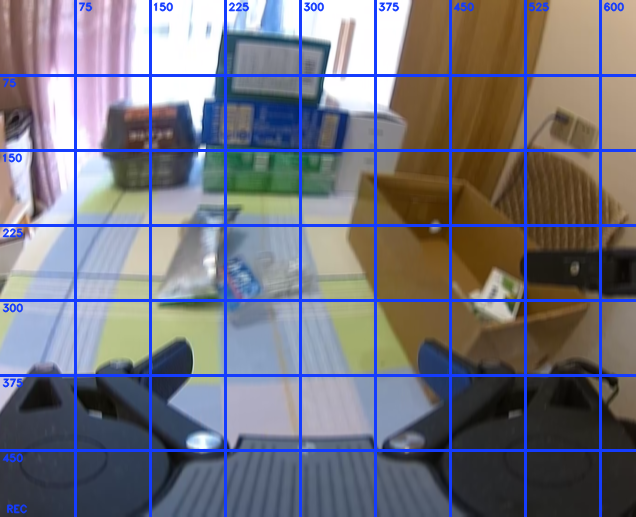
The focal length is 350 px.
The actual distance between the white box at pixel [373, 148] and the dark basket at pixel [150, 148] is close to 17.4 in.
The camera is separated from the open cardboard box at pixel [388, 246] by 17.8 in.
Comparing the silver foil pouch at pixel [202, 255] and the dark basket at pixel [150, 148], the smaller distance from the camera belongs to the silver foil pouch.
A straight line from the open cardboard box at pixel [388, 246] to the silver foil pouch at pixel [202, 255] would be 9.5 in long.
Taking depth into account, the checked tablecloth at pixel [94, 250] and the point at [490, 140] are 43.0 in apart.
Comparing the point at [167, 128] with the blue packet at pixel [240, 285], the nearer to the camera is the blue packet at pixel [240, 285].
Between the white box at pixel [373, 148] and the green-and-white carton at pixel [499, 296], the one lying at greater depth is the white box.
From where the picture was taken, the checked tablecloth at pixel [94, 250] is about 18.2 in away.
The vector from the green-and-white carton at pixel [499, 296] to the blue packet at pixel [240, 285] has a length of 13.3 in.
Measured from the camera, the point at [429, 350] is 4.9 in away.
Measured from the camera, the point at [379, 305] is 19.0 in away.
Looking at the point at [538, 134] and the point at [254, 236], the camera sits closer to the point at [254, 236].
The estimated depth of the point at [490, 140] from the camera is 38.1 in.
